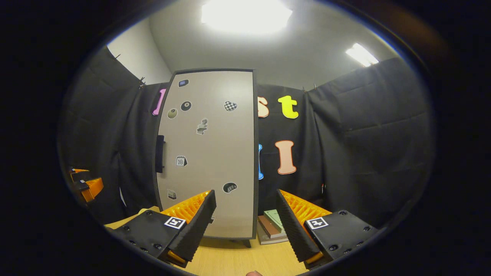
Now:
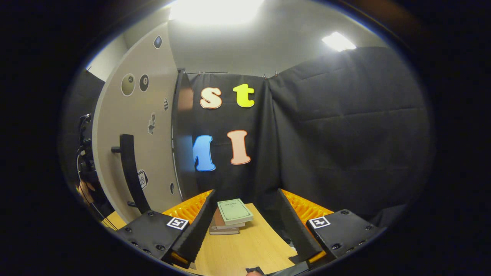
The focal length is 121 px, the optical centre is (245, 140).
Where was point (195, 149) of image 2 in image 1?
hidden
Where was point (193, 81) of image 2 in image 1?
hidden
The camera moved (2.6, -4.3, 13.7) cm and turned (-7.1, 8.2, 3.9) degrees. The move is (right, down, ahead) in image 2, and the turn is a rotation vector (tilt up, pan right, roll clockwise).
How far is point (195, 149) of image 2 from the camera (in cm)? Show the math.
Same point in image 1: hidden, so can't triangulate
Depth by eye ≈ 77.6 cm
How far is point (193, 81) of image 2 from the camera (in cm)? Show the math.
Same point in image 1: hidden, so can't triangulate
Depth by eye ≈ 87.0 cm
